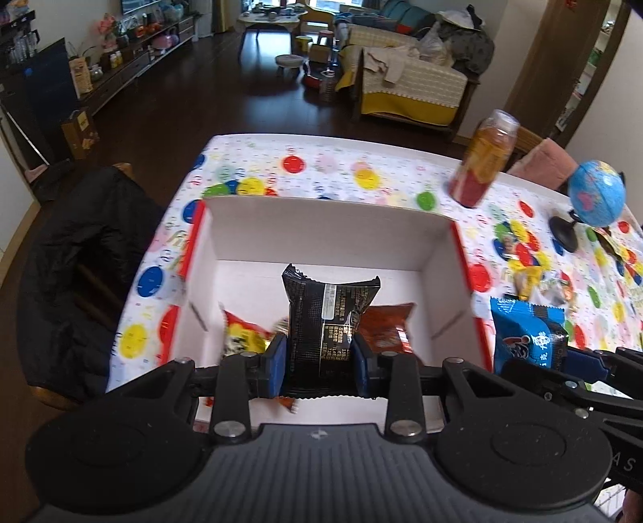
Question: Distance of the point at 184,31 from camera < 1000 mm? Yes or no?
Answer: No.

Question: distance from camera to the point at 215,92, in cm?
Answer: 207.0 cm.

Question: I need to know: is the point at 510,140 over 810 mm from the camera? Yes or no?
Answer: No.

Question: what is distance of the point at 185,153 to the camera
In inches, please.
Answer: 62.4 in.

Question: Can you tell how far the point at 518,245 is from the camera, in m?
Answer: 0.460 m.

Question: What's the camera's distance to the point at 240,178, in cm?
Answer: 45.9 cm.

